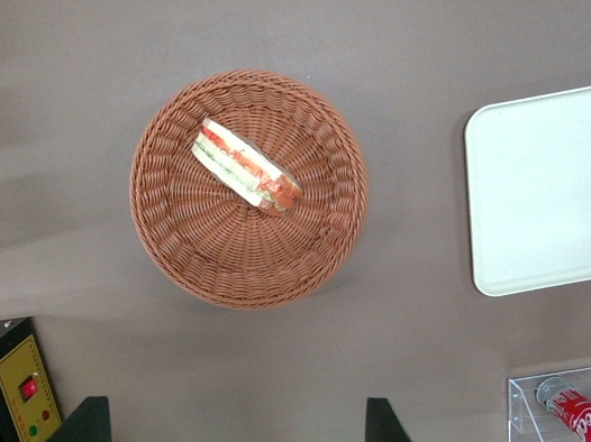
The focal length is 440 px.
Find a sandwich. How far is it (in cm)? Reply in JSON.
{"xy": [246, 165], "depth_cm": 47.6}
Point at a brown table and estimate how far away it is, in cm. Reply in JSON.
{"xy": [248, 361], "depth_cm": 65.7}
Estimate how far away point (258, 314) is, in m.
0.637
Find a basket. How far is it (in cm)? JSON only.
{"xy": [169, 214], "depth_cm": 58.3}
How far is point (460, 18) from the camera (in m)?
0.538
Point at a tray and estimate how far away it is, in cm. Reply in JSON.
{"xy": [552, 191], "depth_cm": 59.6}
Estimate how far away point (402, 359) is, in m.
0.661
